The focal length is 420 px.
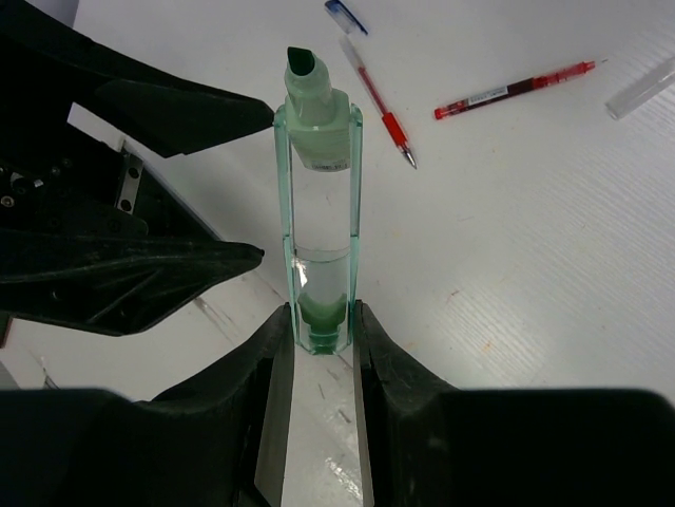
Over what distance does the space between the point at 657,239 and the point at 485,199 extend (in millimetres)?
122

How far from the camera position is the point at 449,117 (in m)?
0.344

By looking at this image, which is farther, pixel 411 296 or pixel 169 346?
pixel 169 346

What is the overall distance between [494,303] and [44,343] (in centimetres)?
77.3

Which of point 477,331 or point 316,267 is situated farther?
point 477,331

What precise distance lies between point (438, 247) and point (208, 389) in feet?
1.044

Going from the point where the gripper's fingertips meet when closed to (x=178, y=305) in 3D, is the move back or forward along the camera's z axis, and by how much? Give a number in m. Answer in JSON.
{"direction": "forward", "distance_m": 0.043}

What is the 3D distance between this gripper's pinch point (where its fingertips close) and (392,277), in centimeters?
25.5

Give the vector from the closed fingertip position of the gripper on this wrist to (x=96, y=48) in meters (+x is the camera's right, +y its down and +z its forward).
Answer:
(-0.099, -0.108, 0.027)

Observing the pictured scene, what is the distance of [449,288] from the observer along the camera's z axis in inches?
14.71

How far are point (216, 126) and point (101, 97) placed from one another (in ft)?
0.162

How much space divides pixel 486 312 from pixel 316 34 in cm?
29.6

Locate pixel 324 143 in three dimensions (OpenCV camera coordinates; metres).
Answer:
(-0.004, -0.033, 0.122)

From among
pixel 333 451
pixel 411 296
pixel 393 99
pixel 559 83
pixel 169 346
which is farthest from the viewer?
pixel 169 346

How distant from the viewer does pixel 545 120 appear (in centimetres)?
31.2

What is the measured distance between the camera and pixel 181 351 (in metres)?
0.569

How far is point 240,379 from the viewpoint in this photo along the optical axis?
80 mm

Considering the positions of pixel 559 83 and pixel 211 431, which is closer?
pixel 211 431

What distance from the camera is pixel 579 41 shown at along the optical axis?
0.293 m

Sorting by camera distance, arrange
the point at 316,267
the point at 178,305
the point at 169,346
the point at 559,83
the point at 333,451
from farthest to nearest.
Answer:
1. the point at 169,346
2. the point at 333,451
3. the point at 559,83
4. the point at 178,305
5. the point at 316,267

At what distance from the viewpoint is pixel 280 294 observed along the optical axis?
0.465m

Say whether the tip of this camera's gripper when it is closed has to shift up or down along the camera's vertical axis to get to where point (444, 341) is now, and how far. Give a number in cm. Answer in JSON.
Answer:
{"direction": "down", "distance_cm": 5.9}

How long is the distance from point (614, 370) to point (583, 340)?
0.101ft

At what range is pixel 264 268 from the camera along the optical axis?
47.0 cm

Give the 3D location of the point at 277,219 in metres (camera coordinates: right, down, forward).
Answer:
(-0.066, -0.040, 0.448)

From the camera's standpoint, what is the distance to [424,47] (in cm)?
34.3

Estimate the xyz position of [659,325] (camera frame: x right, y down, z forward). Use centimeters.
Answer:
(23.5, 5.1, 30.3)
